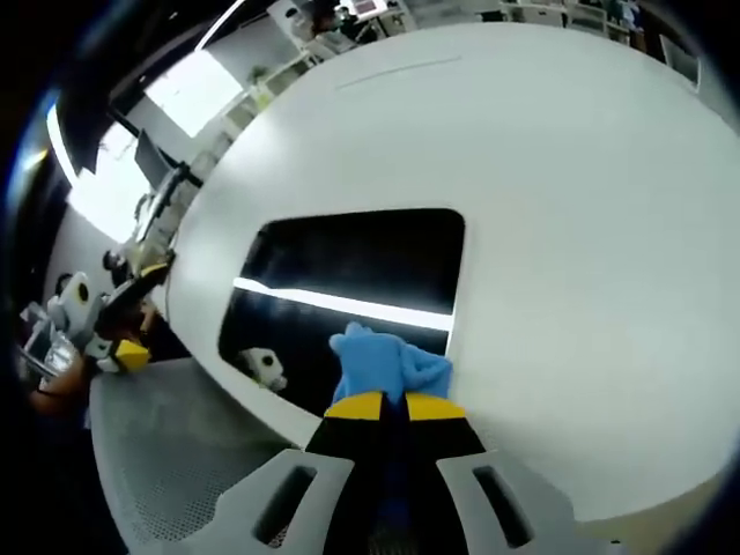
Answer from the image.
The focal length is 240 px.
Q: From pixel (x=562, y=326), how far is the crumpled light-blue cleaning cloth at (x=387, y=364)?
A: 9.9 cm or so.
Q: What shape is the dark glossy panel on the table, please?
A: It is roughly rectangular with rounded corners.
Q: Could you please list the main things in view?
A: In view are a white table, a dark glossy panel, a blue cloth, a gripper with yellow tips, a grey mesh chair, and an office-like room in the background.
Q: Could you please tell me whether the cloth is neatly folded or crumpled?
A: The cloth is crumpled.
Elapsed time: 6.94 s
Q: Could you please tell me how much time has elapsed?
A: The elapsed time is 6.94 s.
